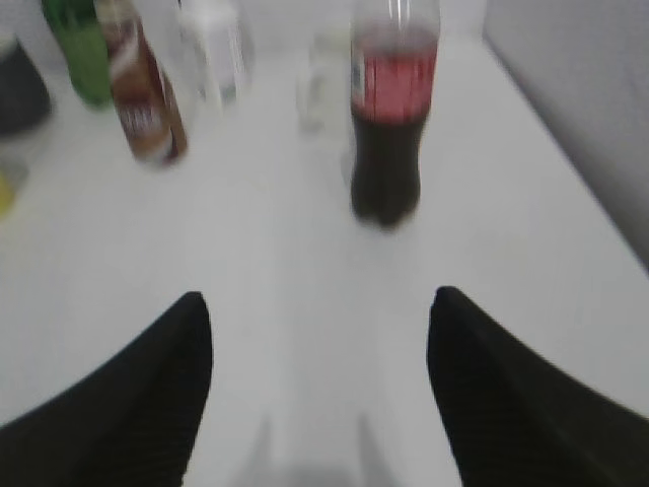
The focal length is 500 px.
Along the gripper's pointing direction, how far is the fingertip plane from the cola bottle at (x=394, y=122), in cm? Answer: 23.4cm forward.
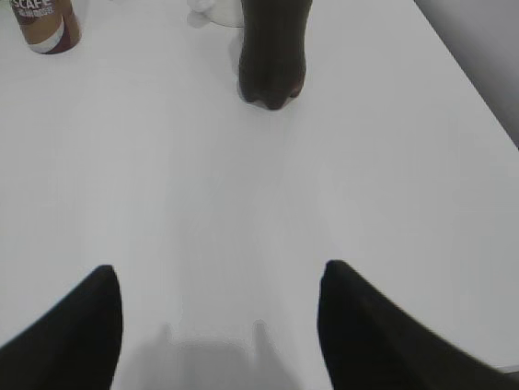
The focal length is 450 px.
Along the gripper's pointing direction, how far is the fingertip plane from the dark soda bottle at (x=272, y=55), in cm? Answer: 27.6cm forward.
